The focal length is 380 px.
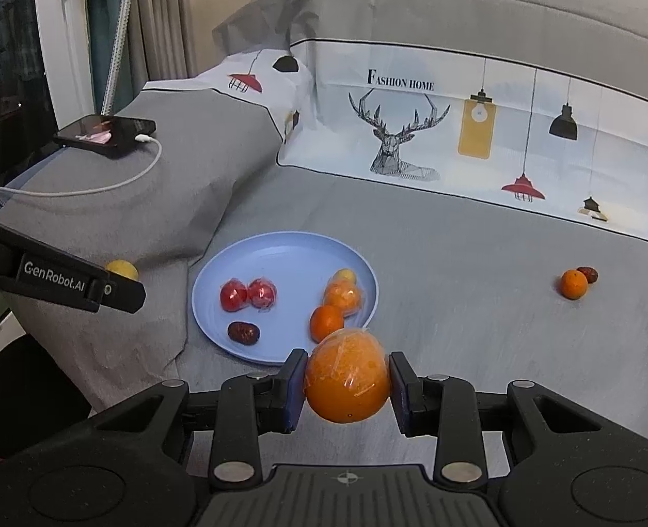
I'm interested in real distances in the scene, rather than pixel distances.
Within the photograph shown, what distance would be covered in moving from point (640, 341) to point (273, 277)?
458 mm

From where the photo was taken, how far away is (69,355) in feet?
0.904

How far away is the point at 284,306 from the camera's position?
418 mm

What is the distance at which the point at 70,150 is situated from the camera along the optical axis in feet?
1.301

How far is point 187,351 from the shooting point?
36.8cm

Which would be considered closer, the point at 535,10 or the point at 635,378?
the point at 635,378

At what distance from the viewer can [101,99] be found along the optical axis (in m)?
0.869

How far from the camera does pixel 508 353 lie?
0.358 metres

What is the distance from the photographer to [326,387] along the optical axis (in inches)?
4.74

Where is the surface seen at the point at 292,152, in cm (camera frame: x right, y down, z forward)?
(-6.1, -20.9, 70.8)

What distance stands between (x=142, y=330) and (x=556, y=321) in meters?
0.450

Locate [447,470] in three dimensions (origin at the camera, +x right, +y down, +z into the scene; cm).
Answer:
(2.1, 3.5, 5.7)

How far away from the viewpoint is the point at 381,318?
408mm

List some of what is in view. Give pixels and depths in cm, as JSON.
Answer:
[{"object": "small orange mandarin", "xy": [573, 283], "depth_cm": 40.2}]

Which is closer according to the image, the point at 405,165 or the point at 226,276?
the point at 226,276

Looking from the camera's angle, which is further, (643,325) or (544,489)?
(643,325)

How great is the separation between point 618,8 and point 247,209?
0.778 m

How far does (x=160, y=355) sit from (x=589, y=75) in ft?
2.621
